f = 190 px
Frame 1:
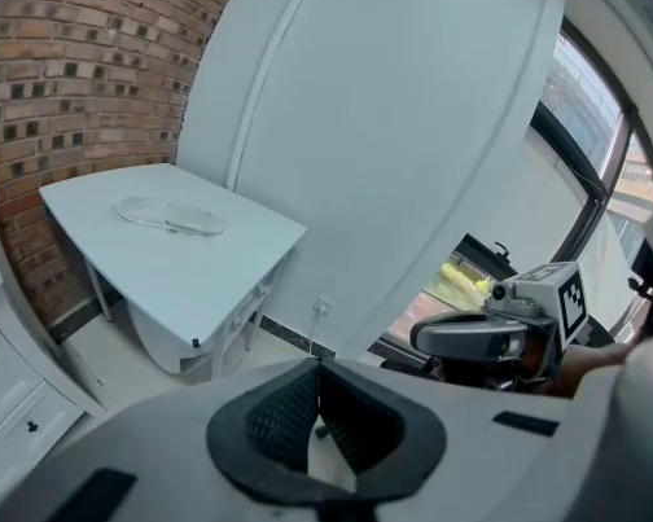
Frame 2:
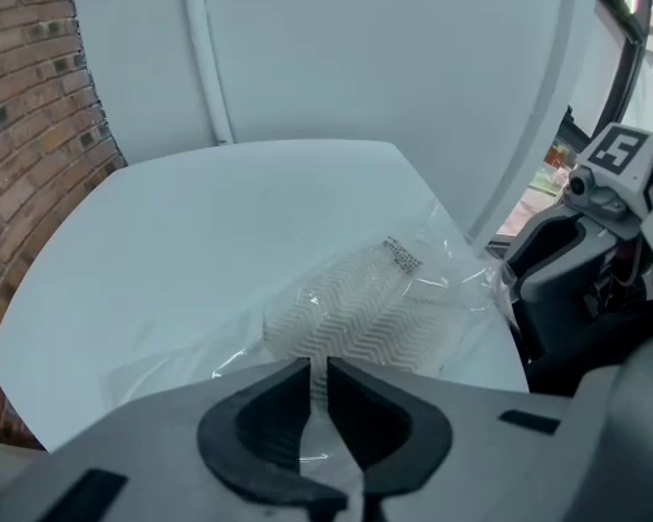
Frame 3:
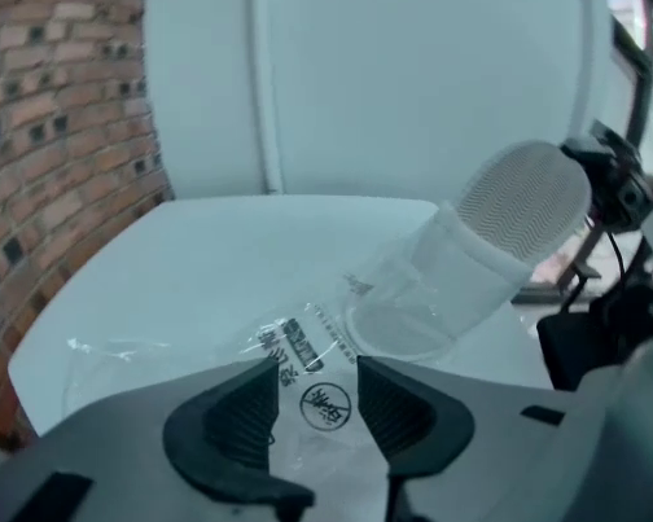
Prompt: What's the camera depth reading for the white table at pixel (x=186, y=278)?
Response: 9.6in.

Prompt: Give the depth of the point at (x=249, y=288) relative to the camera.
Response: Its depth is about 9.2in.

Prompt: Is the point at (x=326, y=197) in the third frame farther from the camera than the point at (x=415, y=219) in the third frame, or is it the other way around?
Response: The point at (x=326, y=197) in the third frame, it's more distant.

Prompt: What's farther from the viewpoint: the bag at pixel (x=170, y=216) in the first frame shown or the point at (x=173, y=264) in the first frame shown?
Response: My answer is the bag at pixel (x=170, y=216) in the first frame shown.

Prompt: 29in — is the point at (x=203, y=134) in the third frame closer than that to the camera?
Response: yep

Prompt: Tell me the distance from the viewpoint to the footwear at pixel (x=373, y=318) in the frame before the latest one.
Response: Close to 6.0in.

